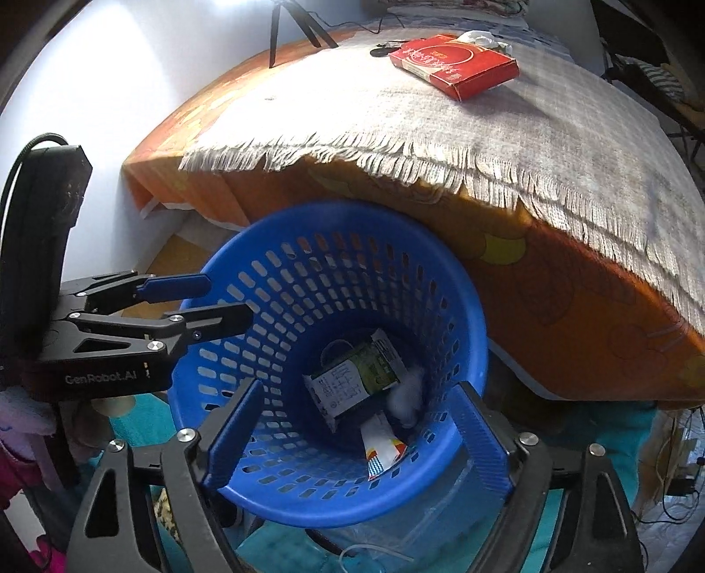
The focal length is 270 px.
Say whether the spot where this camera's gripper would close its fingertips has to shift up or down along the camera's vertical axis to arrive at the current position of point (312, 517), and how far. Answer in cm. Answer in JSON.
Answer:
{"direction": "down", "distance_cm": 8.6}

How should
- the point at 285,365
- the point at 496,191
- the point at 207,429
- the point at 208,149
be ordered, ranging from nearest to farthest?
the point at 207,429, the point at 496,191, the point at 208,149, the point at 285,365

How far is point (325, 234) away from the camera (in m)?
0.241

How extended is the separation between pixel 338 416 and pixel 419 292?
8.20 inches

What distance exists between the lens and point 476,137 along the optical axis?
5.77 inches

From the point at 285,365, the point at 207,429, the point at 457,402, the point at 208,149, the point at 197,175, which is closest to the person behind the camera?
the point at 207,429

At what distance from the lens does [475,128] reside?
15.2cm

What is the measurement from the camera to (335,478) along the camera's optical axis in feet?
0.686

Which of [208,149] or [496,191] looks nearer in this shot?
[496,191]

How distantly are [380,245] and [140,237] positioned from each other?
2.536 feet

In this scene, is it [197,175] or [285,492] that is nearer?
[285,492]

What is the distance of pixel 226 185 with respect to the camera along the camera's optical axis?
0.263 meters

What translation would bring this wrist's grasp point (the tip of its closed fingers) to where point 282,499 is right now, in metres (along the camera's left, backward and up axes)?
(0.050, -0.016, -0.094)

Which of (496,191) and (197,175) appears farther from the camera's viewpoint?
(197,175)

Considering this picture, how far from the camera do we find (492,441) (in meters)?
0.070

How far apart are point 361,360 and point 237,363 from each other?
0.170 m

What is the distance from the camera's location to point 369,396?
0.348m

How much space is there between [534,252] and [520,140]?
0.088 m

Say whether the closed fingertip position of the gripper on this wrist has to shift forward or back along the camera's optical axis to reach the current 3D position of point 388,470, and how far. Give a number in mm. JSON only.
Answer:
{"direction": "forward", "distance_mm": 46}

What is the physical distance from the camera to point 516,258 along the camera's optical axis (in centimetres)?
14.6

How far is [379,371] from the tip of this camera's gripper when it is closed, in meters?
0.239

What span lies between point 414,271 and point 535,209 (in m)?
0.118

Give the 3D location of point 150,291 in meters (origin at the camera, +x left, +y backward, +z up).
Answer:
(0.141, -0.148, 0.010)

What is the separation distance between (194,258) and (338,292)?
1.650 feet

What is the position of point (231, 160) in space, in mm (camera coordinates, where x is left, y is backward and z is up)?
(115, -208, 136)

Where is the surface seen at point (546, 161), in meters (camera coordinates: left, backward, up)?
(-0.129, -0.129, 0.097)

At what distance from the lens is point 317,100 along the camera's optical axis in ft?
0.688
